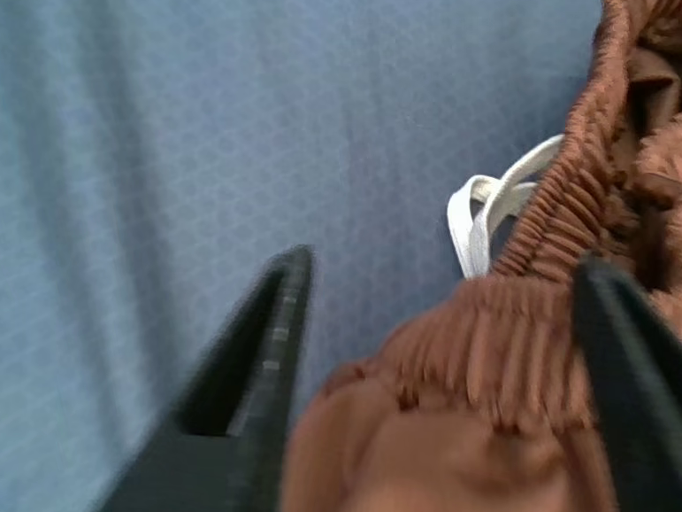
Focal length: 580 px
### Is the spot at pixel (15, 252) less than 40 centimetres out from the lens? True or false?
true

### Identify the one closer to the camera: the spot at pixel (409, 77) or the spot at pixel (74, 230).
The spot at pixel (409, 77) and the spot at pixel (74, 230) differ in depth, and the closer of them is the spot at pixel (74, 230).

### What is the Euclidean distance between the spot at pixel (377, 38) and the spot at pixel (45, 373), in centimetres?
The straight-line distance between the spot at pixel (377, 38) and the spot at pixel (45, 373) is 18.1 centimetres.

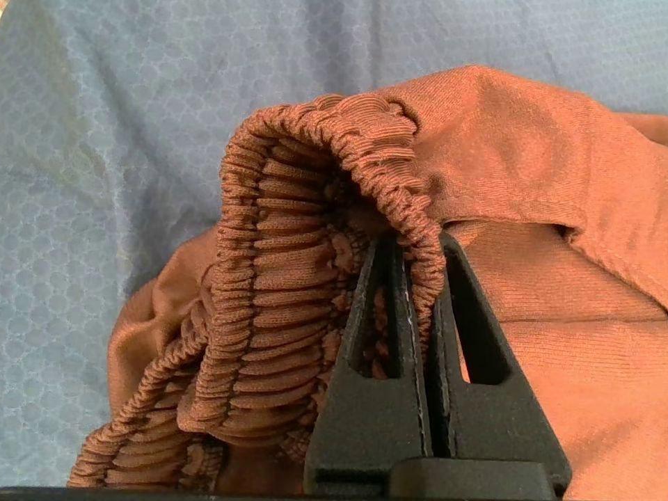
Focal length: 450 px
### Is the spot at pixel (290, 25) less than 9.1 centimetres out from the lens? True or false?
false

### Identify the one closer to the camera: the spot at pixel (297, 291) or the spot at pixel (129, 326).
The spot at pixel (297, 291) and the spot at pixel (129, 326) differ in depth, and the closer of them is the spot at pixel (297, 291).

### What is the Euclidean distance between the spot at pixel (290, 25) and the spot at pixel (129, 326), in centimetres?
The straight-line distance between the spot at pixel (290, 25) and the spot at pixel (129, 326) is 15.8 centimetres.

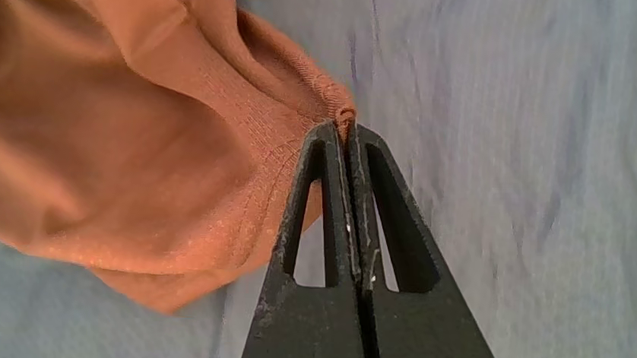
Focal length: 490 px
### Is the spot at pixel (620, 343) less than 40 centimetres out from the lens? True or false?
true

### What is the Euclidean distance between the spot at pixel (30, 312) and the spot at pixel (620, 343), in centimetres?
The straight-line distance between the spot at pixel (30, 312) and the spot at pixel (620, 343) is 36.1 centimetres.

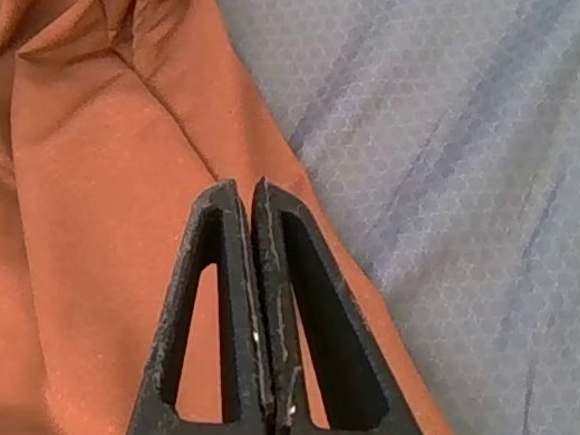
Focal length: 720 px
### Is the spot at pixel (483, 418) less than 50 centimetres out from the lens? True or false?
true

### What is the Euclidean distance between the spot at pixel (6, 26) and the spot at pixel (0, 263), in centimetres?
The straight-line distance between the spot at pixel (6, 26) and the spot at pixel (0, 263) is 11.1 centimetres.

